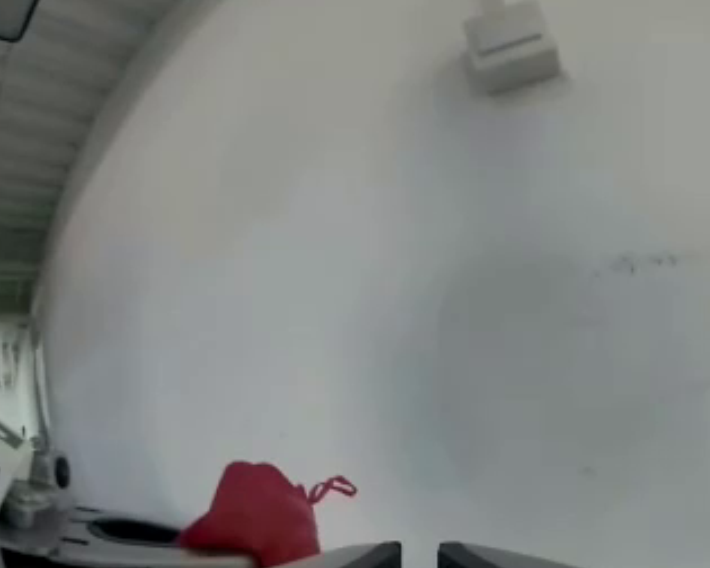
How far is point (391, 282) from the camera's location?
39.8 centimetres

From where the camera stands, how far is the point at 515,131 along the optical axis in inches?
13.10

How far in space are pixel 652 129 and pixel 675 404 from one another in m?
0.262

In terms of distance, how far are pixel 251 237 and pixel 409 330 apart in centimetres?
32.8

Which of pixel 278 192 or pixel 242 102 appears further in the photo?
pixel 242 102

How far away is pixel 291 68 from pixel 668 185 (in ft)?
1.914

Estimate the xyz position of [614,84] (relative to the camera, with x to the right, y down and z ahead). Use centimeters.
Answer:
(24.4, -22.1, 27.5)

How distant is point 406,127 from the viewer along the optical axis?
416 millimetres

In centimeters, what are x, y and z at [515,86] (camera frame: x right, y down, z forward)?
(16.1, -22.4, 33.7)

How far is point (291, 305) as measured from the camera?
496mm

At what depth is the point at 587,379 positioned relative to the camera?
25.2 centimetres

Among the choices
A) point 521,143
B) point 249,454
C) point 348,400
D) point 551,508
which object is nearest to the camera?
point 551,508

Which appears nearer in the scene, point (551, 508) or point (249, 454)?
point (551, 508)

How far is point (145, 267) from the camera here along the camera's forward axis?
0.864 meters

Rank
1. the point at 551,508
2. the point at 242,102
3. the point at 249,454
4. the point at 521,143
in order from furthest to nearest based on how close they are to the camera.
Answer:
1. the point at 242,102
2. the point at 249,454
3. the point at 521,143
4. the point at 551,508

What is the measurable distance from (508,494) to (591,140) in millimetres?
370

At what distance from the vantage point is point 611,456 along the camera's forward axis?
222 millimetres

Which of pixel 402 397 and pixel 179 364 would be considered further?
pixel 179 364

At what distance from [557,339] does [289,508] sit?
0.869ft

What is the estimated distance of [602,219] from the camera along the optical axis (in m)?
0.268

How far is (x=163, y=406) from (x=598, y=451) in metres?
0.865

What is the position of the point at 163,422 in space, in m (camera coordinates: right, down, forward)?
(-0.473, 0.304, 0.747)

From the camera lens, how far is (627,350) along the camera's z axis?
0.235 meters
